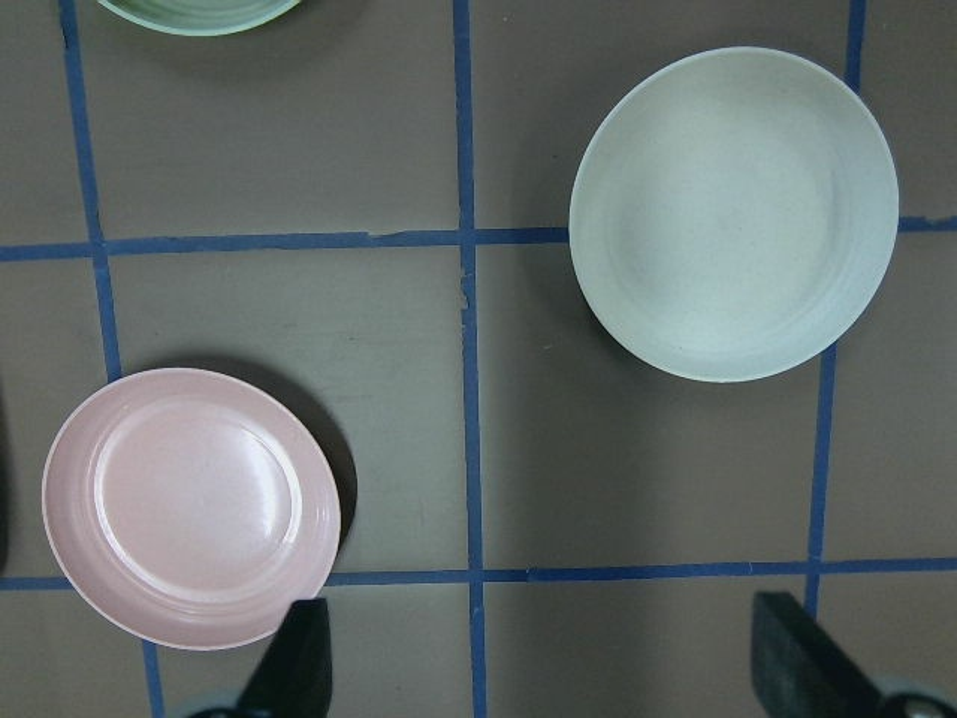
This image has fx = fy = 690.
lateral correction for the white plate at (733,223): right
wrist-cam vertical offset from the gripper axis to the white plate at (733,223): 0.113 meters up
fingertip distance (the pink plate at (190,500)): 0.394 meters
fingertips to the white plate at (733,223) along approach axis: 0.302 meters
